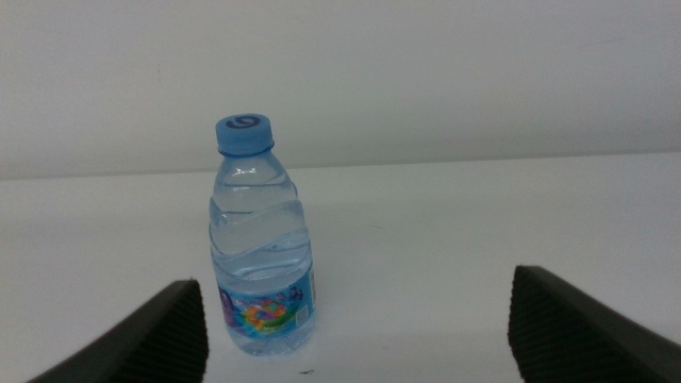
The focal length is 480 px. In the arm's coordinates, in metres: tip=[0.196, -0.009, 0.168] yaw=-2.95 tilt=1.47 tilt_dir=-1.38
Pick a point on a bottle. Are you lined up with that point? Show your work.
Bottle: at (259, 239)
Spot straight below the gripper: below the picture
Offset right in the picture ≈ -0.056 m
Offset up in the picture ≈ 0.154 m
Picture right, in the arm's axes = (cos(yaw), sin(yaw)) = (cos(-2.95), sin(-2.95)) = (-0.982, -0.190)
Picture up, in the arm's axes = (-sin(yaw), cos(yaw)) = (0.190, -0.982)
Move = offset right · picture right + offset up · picture up = -0.056 · (-0.982, -0.190) + 0.154 · (0.190, -0.982) = (0.084, -0.141) m
Target = tip + move = (0.196, -0.009) + (0.084, -0.141) = (0.280, -0.150) m
Length of the move = √(0.084² + (-0.141)²) = 0.164 m
Lined up (within 0.02 m)? 0.164 ≥ 0.02, so no
